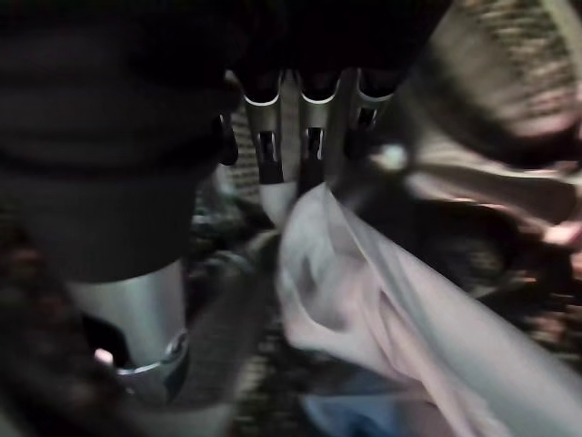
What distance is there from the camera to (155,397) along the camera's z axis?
0.372 ft

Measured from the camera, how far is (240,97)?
72 millimetres

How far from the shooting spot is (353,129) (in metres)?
0.129

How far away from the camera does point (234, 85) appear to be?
65 millimetres

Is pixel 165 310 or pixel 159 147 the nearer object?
pixel 159 147

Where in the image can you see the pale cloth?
(364, 283)

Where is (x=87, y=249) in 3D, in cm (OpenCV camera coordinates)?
(-4.6, 0.4, 7.0)

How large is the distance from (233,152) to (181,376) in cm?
9.9

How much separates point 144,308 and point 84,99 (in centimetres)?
6.0

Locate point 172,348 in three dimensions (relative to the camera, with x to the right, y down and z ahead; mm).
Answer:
(-37, 41, 102)

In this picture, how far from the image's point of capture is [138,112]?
0.170 ft

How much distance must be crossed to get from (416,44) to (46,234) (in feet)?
0.337

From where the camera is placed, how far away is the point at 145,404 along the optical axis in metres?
0.203

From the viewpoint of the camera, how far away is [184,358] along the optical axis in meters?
0.109

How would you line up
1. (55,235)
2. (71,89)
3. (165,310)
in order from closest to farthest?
(71,89) → (55,235) → (165,310)

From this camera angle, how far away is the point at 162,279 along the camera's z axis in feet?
0.280

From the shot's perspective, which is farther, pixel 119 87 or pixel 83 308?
pixel 83 308

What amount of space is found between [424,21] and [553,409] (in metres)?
0.161
